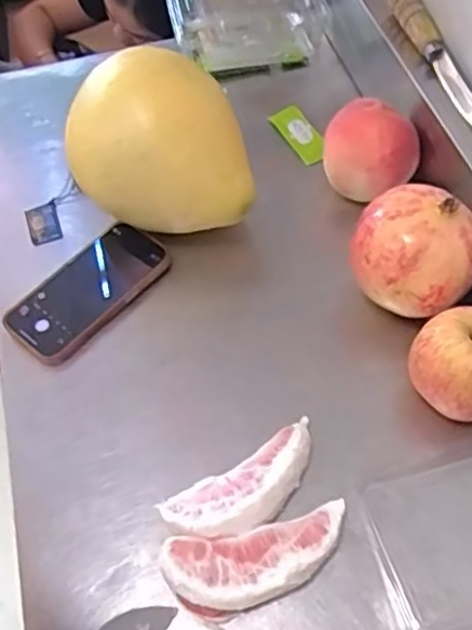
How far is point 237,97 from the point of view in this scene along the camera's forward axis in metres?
0.770

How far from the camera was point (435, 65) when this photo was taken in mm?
627

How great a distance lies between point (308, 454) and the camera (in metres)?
0.514

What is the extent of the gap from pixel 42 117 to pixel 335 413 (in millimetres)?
490

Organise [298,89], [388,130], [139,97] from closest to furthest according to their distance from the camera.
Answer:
[139,97] → [388,130] → [298,89]

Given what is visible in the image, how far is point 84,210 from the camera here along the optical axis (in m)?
0.683

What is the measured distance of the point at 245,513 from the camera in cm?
47.4

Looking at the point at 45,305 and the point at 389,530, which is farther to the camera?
the point at 45,305

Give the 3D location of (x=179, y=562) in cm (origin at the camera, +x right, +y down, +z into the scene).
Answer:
(-3.8, 16.8, 46.1)

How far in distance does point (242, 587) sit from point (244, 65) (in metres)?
0.569

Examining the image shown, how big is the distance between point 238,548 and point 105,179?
1.038 feet

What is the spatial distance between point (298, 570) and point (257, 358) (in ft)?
0.651

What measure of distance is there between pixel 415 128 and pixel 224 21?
28.5 centimetres

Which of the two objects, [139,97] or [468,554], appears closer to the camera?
[468,554]

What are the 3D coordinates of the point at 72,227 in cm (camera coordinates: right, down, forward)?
(-15.9, -8.5, 67.4)

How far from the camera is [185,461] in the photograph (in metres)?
0.535

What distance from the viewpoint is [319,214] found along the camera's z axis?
2.233 ft

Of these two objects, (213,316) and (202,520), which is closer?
(202,520)

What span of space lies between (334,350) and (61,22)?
113.1 centimetres

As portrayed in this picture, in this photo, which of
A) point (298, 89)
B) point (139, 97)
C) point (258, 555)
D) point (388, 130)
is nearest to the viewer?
point (258, 555)

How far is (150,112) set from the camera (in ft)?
1.803

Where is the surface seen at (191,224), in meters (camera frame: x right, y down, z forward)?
(-0.040, -0.081, 0.617)

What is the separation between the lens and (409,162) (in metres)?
0.631
